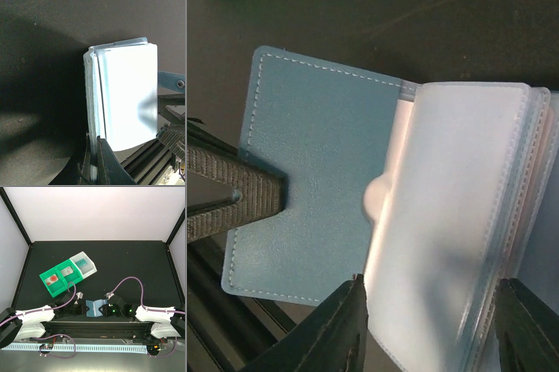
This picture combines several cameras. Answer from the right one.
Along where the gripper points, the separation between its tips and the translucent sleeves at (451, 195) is 2.4 cm.
